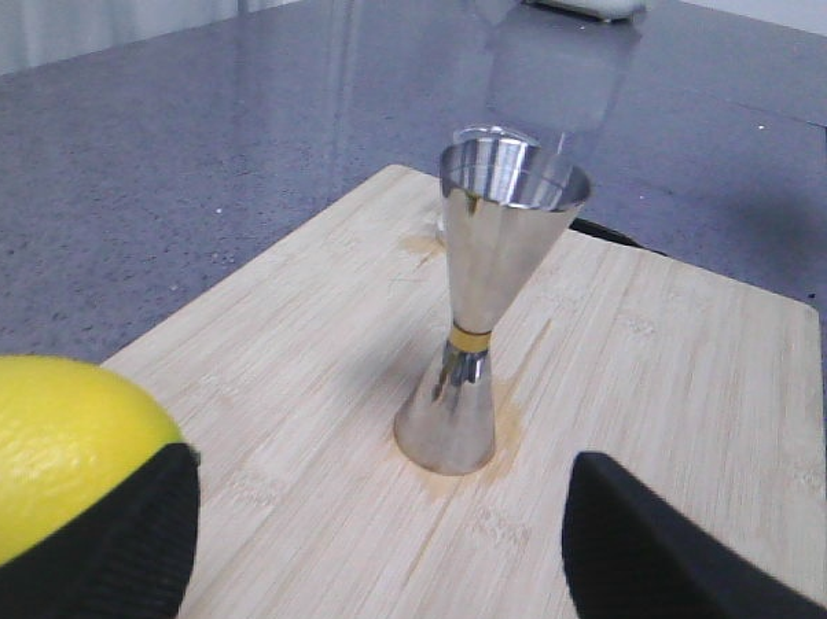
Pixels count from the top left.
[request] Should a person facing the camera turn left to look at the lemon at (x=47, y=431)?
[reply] no
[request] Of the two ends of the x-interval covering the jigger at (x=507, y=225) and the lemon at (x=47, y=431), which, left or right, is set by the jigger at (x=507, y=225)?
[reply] right
